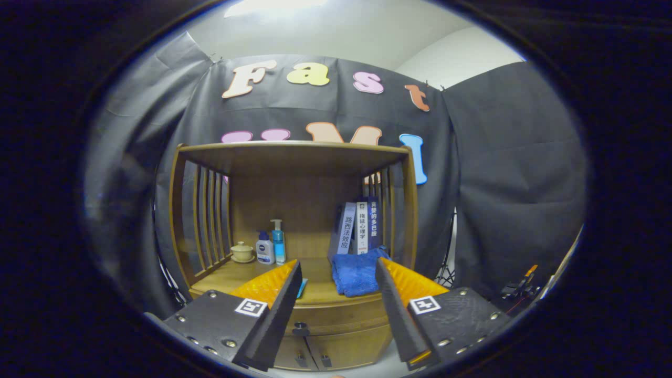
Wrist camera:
(1) How far into the scene is the countertop seen at <320, 285>, counting from the camera?
Solution: About 15.6 inches.
(2) What's the range from the camera to the folded blue towel seen at <357, 272>?
Solution: Around 14.5 inches.
(3) What is the distance between the camera and the small lidded cup seen at <243, 252>?
Solution: 19.8 inches from the camera.
